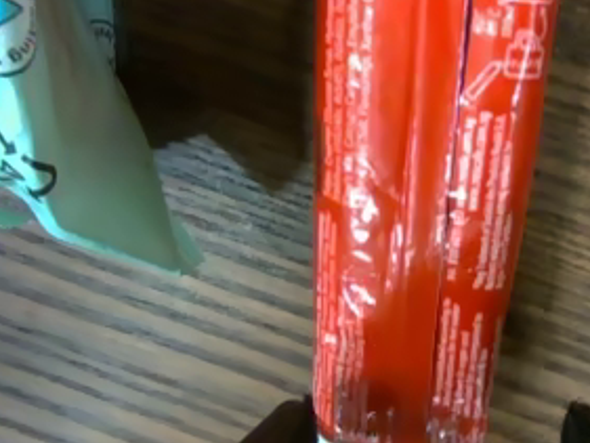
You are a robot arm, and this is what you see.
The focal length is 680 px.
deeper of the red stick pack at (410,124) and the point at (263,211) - The point at (263,211)
